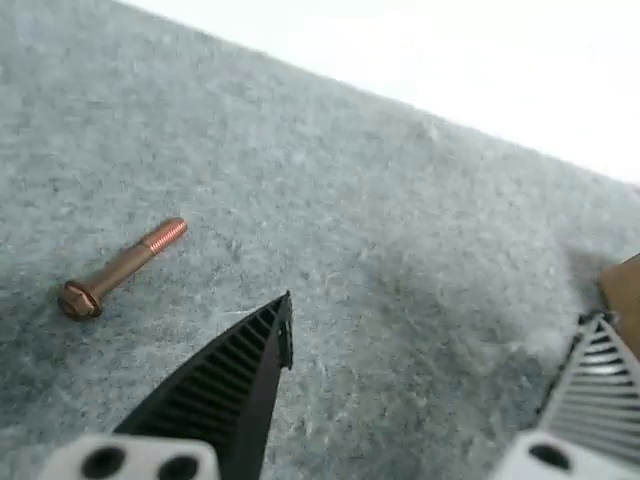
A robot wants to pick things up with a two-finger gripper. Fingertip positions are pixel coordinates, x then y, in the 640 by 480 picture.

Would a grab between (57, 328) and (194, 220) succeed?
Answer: Yes

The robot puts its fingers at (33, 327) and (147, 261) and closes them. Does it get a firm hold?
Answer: No

